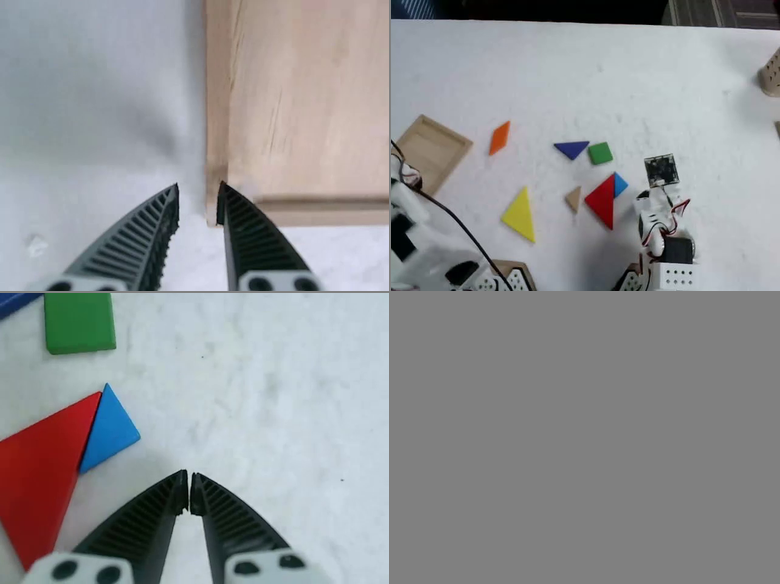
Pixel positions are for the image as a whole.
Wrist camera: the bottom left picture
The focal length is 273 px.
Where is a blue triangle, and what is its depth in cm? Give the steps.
Pixel: (110, 429)
Opposite edges: (92, 428), (136, 441)
Size in the image = sqrt((136 - 92)^2 + (441 - 428)^2) = 46 px
Real size: about 3.0 cm
Depth = focal length * real size / size in the image = 273 * 3.0 / 46 = 17.8 cm
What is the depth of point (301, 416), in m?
0.226
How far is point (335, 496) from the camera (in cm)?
21.8
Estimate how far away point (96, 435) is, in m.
0.186
